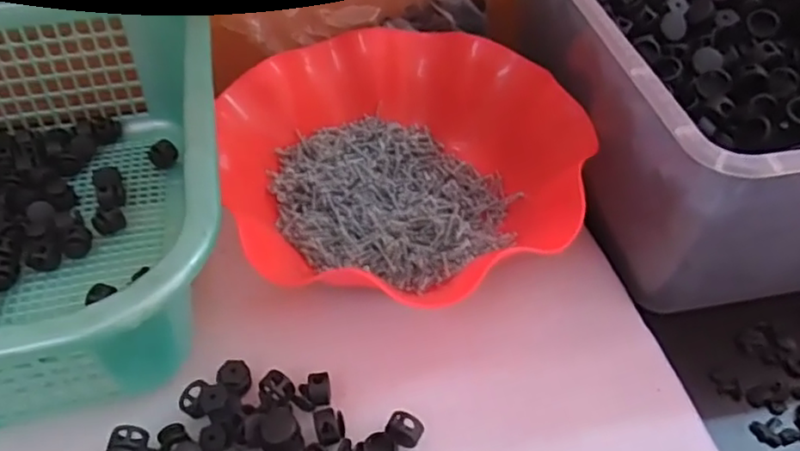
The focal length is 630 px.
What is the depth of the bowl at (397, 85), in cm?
40.1
